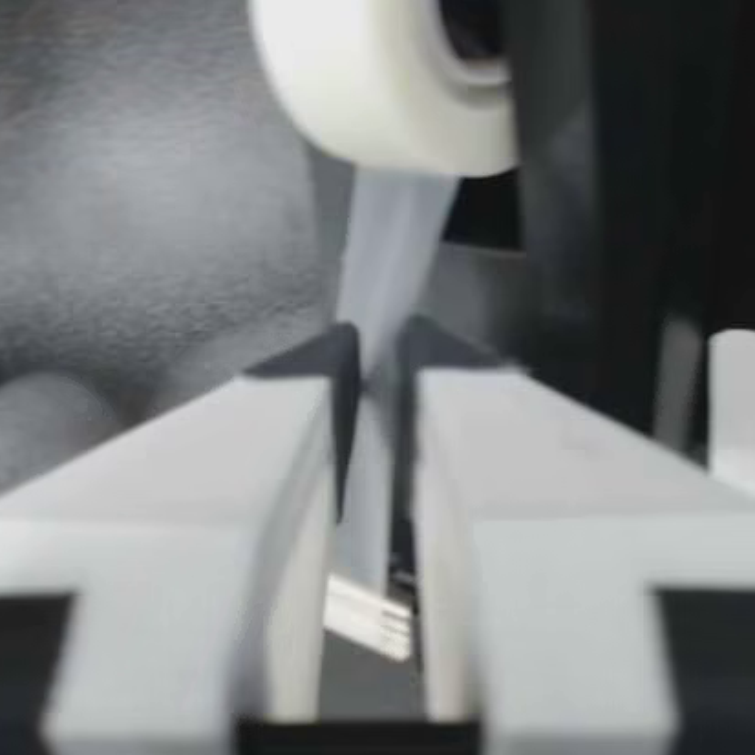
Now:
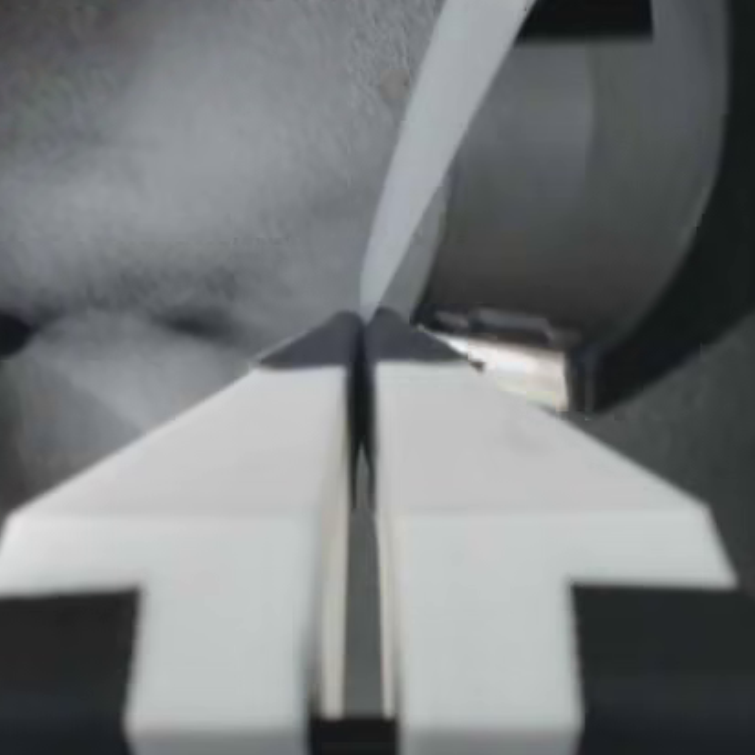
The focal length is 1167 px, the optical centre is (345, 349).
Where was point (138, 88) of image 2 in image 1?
[56, 173]
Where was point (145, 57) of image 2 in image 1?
[64, 142]
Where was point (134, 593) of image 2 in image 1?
on the gripper
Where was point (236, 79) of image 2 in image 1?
[154, 177]
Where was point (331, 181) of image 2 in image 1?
[249, 294]
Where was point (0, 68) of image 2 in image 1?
out of view
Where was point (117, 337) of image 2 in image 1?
[35, 421]
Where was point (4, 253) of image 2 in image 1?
out of view
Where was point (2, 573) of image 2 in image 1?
on the gripper
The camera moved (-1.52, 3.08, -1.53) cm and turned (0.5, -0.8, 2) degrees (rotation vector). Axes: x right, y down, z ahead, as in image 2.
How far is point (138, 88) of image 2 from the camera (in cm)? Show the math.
Match in image 1: (56, 173)
Lens distortion: small
With the camera's turn undone = (56, 173) rotated by (-0.5, 0.8, -2) degrees = (68, 194)
Disparity in y = 194 - 88 = 106 px
Pixels from centre = 194 - 349 = -155 px
Depth = (focal length × move down - pixels from centre × move ahead) / disparity = (1167 × 3.08 - (-155) × (-1.53)) / 106 = (3594.36 - 237.15) / 106 = 3357.21 / 106 = 31.7 cm
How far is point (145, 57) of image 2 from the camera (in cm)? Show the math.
Match in image 1: (64, 142)
Lens distortion: small
With the camera's turn undone = (64, 142) rotated by (-0.5, 0.8, -2) degrees = (75, 163)
Disparity in y = 163 - 57 = 106 px
Pixels from centre = 163 - 349 = -186 px
Depth = (focal length × move down - pixels from centre × move ahead) / disparity = (1167 × 3.08 - (-186) × (-1.53)) / 106 = (3594.36 - 284.58) / 106 = 3309.78 / 106 = 31.2 cm
